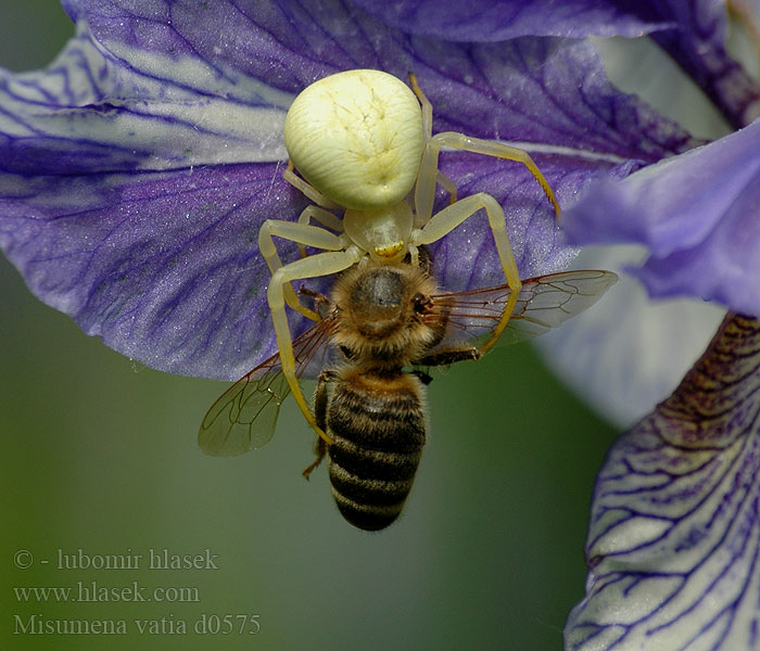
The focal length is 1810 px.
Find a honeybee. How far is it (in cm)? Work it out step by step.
Pixel: (384, 373)
Opposite edges: (215, 455), (609, 272)
Size in pixels = sqrt((609 - 215)^2 + (455 - 272)^2) = 434 px
True size: about 2.1 cm
Depth = focal length * true size / size in pixels = 1810 * 2.1 / 434 = 8.8 cm
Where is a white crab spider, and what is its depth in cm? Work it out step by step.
Pixel: (372, 190)
Opposite edges: (281, 366), (425, 99)
Size in pixels = sqrt((425 - 281)^2 + (366 - 99)^2) = 303 px
True size: about 1.4 cm
Depth = focal length * true size / size in pixels = 1810 * 1.4 / 303 = 8.4 cm
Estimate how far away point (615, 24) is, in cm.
8.7
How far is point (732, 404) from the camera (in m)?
0.09
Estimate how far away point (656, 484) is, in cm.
9.3
